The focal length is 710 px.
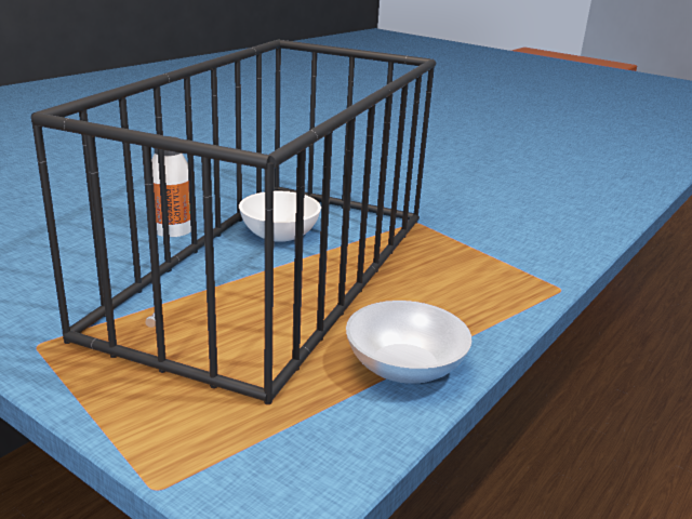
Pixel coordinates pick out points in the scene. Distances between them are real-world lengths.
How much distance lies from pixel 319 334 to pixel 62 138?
0.685 metres

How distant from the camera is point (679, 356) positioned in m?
2.177

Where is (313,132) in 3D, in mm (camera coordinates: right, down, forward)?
(-24, -92, 511)

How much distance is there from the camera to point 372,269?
28.86 inches

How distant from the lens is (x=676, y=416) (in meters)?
1.906

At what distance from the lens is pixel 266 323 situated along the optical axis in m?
0.511

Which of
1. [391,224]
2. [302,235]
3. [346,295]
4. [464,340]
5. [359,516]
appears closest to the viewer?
[359,516]

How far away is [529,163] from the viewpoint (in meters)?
1.113

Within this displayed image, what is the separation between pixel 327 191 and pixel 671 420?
1668 millimetres

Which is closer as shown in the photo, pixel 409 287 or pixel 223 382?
pixel 223 382

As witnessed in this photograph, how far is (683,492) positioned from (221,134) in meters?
1.334

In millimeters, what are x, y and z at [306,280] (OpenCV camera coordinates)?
(-40, 22, 726)

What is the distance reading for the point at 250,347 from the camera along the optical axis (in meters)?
0.612

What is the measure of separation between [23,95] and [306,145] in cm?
102.2

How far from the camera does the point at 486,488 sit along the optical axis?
1631 millimetres

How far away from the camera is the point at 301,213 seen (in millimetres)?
522

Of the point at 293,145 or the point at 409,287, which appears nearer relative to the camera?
the point at 293,145
